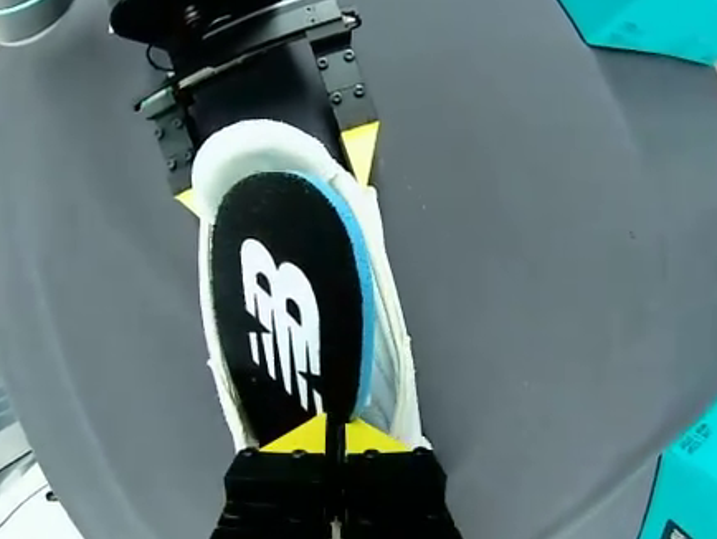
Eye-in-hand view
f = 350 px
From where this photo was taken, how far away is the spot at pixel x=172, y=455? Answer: 0.213 m
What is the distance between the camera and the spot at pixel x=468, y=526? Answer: 0.218 m
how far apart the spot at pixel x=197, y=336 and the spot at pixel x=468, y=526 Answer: 0.261 m
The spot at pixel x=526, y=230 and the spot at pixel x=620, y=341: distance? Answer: 0.129 m
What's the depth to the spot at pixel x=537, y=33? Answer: 0.211 m
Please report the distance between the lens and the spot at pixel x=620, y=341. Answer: 0.217 m
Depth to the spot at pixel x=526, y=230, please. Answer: 0.214 m
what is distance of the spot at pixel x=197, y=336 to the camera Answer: 0.211 m
